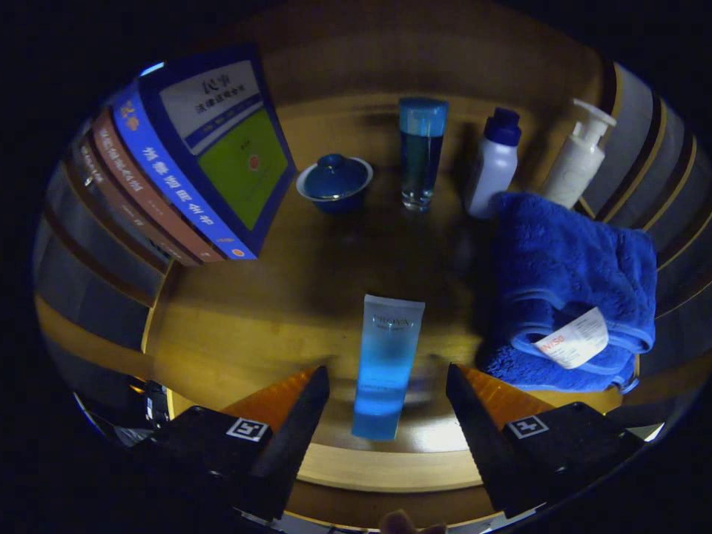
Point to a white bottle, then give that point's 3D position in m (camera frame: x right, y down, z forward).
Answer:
(495,164), at (0.110, -0.100, 0.159)

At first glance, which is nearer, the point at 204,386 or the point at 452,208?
the point at 204,386

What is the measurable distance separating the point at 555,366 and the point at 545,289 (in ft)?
0.19

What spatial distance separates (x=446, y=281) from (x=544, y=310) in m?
0.10

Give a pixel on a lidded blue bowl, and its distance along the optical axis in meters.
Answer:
(334, 182), 0.212 meters

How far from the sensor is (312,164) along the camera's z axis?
297 mm

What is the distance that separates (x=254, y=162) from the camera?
215 millimetres

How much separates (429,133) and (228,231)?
0.19 m

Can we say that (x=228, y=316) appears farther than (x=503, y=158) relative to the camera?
Yes

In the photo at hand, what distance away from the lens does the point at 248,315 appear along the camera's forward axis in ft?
0.69

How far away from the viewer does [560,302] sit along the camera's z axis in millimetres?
102

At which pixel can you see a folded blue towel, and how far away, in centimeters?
(569, 289), 10.4 centimeters

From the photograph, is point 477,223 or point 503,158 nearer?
point 503,158

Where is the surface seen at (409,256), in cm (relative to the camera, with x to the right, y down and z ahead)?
(4.8, -1.1, 21.7)

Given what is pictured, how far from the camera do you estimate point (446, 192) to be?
251mm

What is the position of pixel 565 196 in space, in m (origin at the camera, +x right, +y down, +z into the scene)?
(0.211, -0.088, 0.170)

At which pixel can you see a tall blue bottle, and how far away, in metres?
(420, 151), 0.166 metres

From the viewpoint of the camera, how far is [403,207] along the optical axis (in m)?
0.25

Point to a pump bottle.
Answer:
(579, 155)

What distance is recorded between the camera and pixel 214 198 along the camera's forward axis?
0.17m

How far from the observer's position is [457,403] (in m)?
0.10

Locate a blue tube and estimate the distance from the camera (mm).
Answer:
(386, 363), 152 mm

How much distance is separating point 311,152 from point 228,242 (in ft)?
0.54
